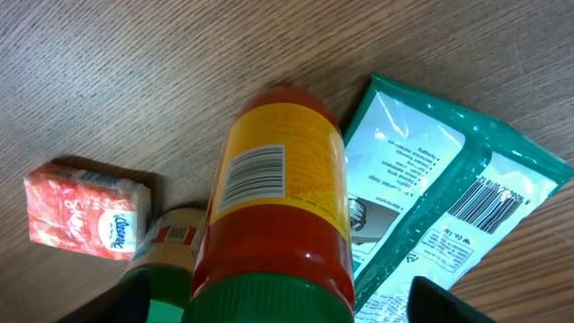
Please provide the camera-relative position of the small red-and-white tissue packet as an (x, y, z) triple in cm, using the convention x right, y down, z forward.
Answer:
(-12.2, 2.3, 20.9)
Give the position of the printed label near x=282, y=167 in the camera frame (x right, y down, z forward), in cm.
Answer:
(0.2, -0.2, 10.3)
